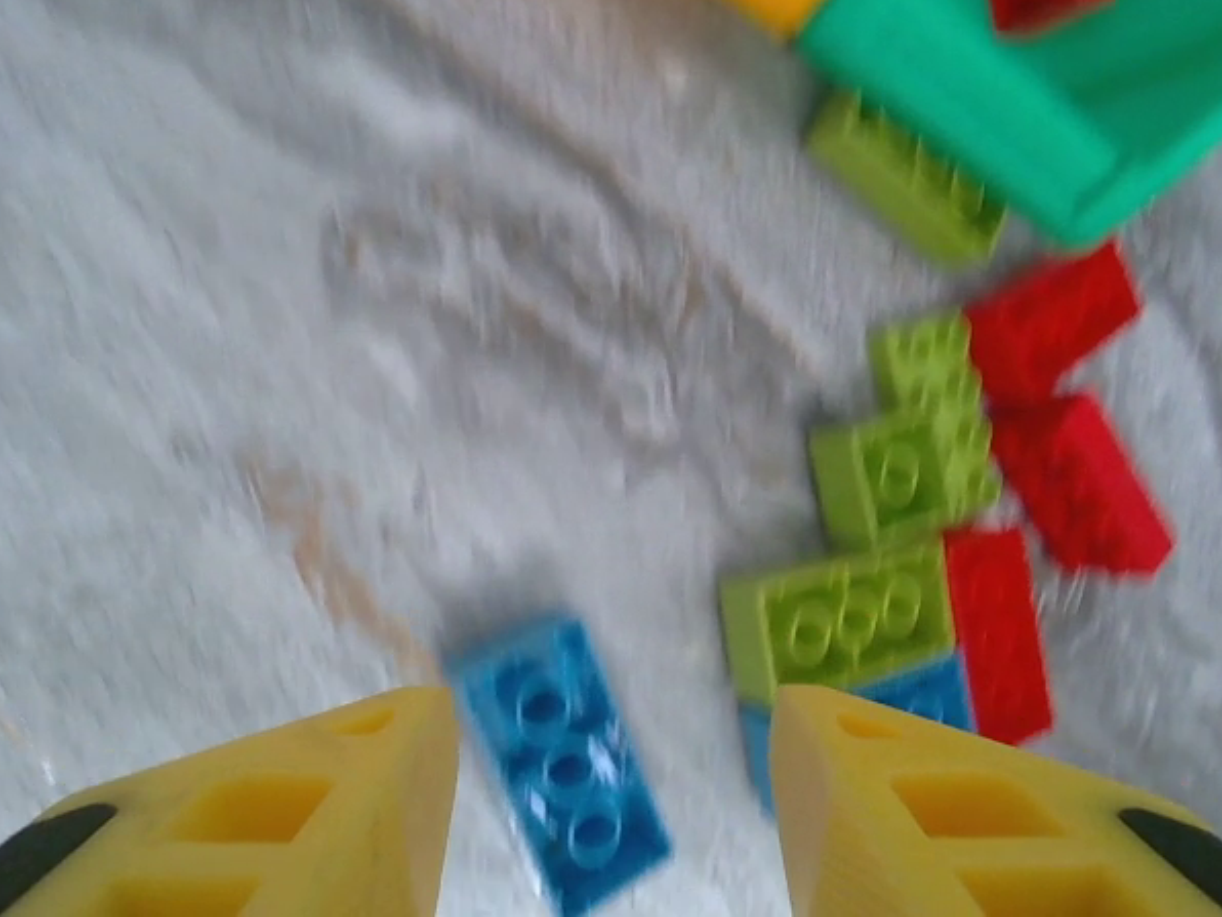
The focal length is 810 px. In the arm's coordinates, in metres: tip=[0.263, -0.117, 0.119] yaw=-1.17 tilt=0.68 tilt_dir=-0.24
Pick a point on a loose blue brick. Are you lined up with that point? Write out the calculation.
Loose blue brick: pixel (560, 764)
Where the gripper would land, going straight down: (414, 610)
Error right in the image ~ 0.029 m
Error up in the image ~ -0.034 m
Image right, in the arm's axes = (cos(yaw), sin(yaw)) = (cos(-1.17), sin(-1.17)) = (0.390, -0.921)
Image up, in the arm's axes = (-sin(yaw), cos(yaw)) = (0.921, 0.390)
Move = error right * image right + error up * image up = 0.029 * (0.390, -0.921) + (-0.034) * (0.921, 0.390) = (-0.020, -0.040) m
New position = tip + move = (0.263, -0.117) + (-0.020, -0.040) = (0.243, -0.157) m
Length of the move = sqrt((-0.020)**2 + (-0.040)**2) = 0.045 m
Lined up (within 0.02 m)? 0.045 >= 0.02, so no
